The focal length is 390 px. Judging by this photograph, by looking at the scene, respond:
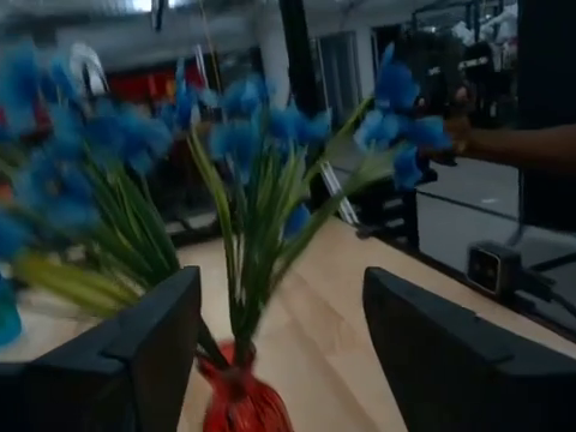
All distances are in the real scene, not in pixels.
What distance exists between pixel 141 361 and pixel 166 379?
0.050 feet

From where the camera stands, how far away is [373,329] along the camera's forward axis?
0.333 feet

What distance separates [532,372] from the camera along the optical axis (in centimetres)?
5.7

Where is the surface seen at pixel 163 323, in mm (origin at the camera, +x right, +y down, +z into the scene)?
(-23, 20, 70)

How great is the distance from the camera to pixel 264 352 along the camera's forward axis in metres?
0.405

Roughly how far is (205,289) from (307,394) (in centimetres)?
27.2

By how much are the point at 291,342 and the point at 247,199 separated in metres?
0.243

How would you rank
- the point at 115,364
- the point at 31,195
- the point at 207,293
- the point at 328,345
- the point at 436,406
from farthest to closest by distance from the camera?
1. the point at 207,293
2. the point at 328,345
3. the point at 31,195
4. the point at 436,406
5. the point at 115,364

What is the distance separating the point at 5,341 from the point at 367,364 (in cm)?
49.2

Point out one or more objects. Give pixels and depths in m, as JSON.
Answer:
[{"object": "red vase", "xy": [245, 402], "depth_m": 0.240}]

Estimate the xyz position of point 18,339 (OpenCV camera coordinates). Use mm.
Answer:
(-382, 175, 513)

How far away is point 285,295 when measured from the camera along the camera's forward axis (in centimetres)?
51.5

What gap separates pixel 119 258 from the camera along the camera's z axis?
185 millimetres

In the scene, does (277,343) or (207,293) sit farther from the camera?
(207,293)

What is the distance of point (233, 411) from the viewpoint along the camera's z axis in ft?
0.778

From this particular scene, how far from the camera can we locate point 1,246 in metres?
0.158

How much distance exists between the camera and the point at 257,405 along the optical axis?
0.803ft

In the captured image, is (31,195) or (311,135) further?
(311,135)
